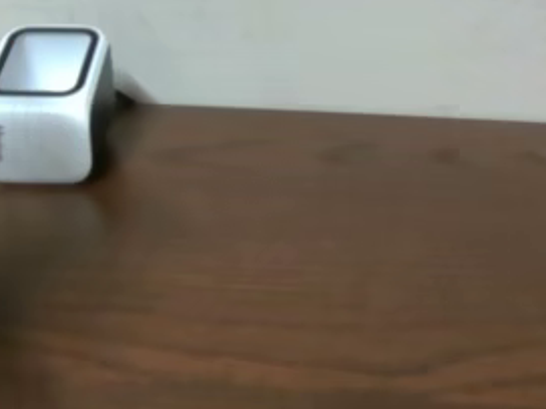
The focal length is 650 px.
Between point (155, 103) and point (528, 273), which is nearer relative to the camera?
point (528, 273)

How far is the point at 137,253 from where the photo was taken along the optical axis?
41.7 cm

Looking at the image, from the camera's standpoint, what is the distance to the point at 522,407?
30.7 cm

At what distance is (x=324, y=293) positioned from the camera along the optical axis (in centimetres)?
38.3

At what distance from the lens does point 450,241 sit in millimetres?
429

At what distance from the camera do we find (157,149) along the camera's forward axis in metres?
0.545

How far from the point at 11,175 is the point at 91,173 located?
57 millimetres

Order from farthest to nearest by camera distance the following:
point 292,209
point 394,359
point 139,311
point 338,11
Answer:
point 338,11
point 292,209
point 139,311
point 394,359

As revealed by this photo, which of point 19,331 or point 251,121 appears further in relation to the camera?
point 251,121

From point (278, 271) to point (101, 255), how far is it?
113mm

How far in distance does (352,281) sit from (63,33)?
311 millimetres

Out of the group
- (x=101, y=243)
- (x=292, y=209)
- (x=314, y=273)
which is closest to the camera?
(x=314, y=273)

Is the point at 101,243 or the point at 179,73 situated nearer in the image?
the point at 101,243

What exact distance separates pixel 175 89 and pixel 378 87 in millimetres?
190

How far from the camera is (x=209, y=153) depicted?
53.8 cm

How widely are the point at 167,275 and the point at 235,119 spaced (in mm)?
238

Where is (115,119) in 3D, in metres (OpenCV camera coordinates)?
(-0.143, -0.078, 0.597)

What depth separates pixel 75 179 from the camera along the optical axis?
48.5 cm

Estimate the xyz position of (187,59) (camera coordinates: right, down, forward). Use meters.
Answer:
(-0.078, -0.134, 0.602)

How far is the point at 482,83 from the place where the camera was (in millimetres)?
585

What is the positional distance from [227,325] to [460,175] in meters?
0.244

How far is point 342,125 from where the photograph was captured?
0.588 m

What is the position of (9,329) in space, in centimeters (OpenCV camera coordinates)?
(-14.2, 6.8, 35.6)
